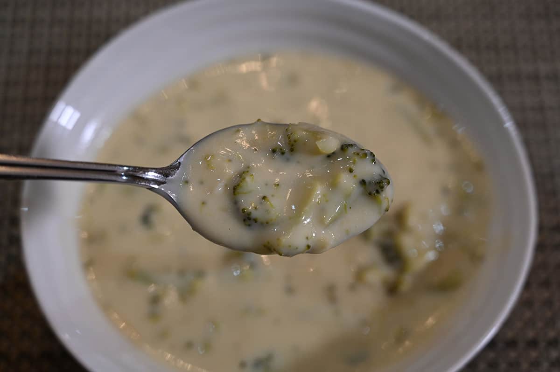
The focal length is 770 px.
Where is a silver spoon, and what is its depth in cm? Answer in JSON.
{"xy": [229, 229], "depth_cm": 22.3}
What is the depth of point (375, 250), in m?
0.271
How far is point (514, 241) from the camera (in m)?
0.265
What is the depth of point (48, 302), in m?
0.256
